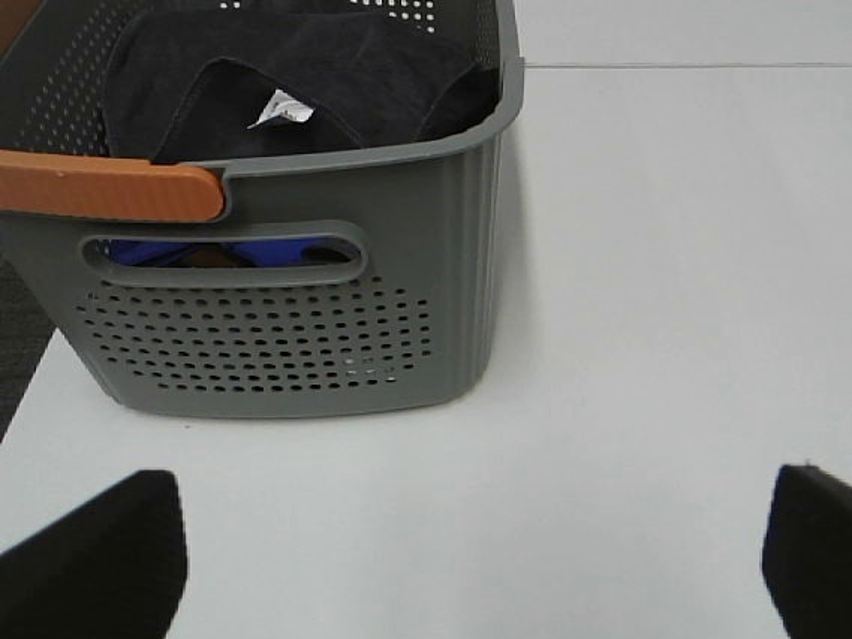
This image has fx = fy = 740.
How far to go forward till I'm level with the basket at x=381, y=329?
Along the tool axis, the basket sits beyond the tool tip by 236 millimetres.
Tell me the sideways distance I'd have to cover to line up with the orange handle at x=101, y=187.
The left/right gap between the gripper fingers and the orange handle at x=101, y=187 measures 131 millimetres left.
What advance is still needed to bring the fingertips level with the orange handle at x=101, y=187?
Counting only the direction the gripper points, the orange handle at x=101, y=187 is ahead of the jaw tips by 167 millimetres.
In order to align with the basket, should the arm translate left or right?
To line up with the basket, the gripper must shift left.
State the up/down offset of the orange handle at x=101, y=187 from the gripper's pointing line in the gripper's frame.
Measured in the wrist cam image, the orange handle at x=101, y=187's vertical distance from the end effector's aim line is 24 millimetres up.
